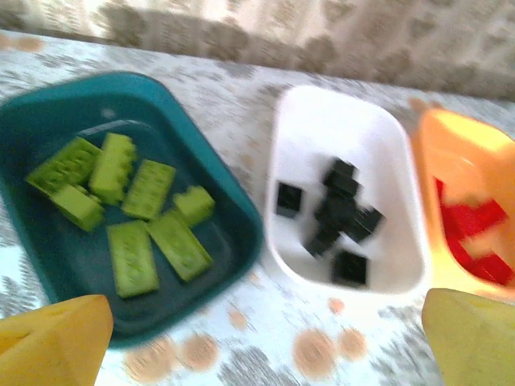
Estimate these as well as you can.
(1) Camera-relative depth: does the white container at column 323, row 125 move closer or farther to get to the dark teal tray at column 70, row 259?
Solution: closer
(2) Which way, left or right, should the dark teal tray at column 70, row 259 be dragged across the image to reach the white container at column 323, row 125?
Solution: right
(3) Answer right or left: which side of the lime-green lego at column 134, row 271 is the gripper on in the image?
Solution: right
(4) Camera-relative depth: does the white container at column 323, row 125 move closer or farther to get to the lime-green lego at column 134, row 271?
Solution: closer
